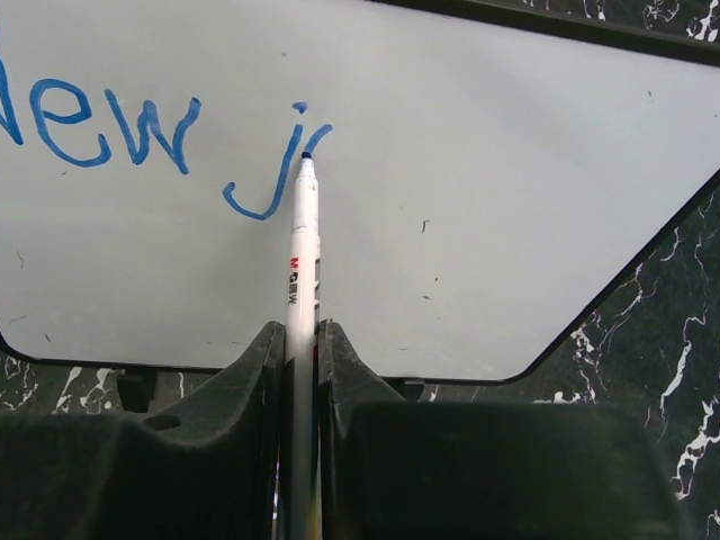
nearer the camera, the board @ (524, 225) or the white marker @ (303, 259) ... The white marker.
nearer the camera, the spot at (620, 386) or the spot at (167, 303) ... The spot at (167, 303).
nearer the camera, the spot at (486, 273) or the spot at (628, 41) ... The spot at (628, 41).
